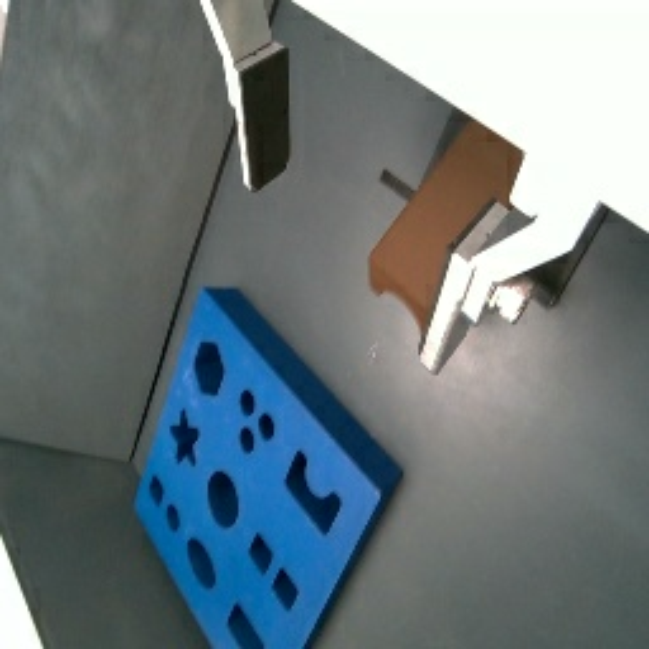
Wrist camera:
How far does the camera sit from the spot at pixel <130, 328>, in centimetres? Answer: roughly 47.9 centimetres
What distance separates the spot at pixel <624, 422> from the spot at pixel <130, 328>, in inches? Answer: roughly 19.1 inches
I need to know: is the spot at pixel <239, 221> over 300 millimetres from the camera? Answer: yes
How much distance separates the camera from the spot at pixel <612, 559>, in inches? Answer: roughly 10.4 inches
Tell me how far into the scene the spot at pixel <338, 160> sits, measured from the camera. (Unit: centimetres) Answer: roughly 36.5 centimetres
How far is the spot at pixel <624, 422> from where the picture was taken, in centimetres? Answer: roughly 25.9 centimetres
